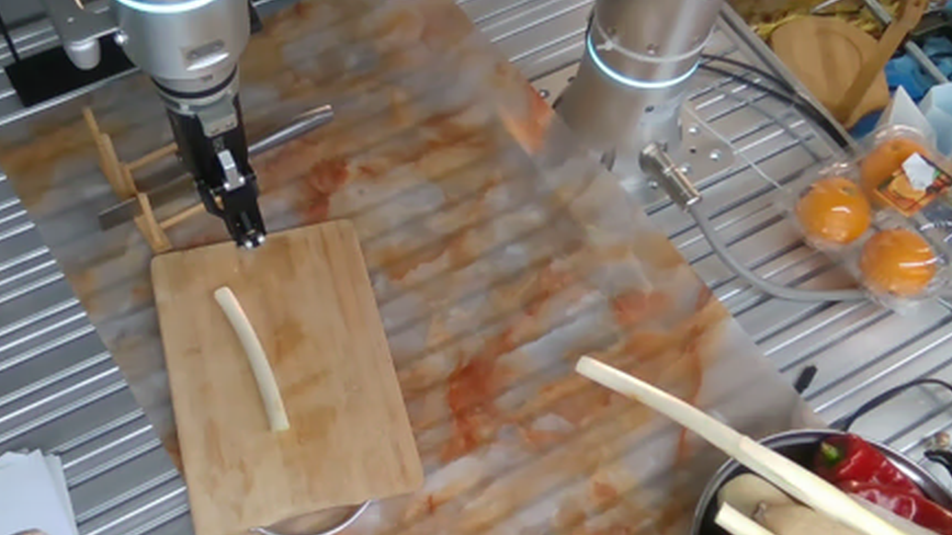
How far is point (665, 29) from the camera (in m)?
1.015
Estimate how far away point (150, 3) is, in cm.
67.7
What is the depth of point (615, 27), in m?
1.047
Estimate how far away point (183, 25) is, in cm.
69.9
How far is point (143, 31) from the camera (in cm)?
70.8
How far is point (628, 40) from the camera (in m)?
1.045
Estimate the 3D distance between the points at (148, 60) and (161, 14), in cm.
4.9
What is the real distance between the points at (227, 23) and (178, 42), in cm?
3.7
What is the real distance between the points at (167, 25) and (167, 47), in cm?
2.2
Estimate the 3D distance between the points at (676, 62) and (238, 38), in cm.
52.2
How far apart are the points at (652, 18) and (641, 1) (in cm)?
2.1
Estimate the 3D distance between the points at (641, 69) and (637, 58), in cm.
1.6
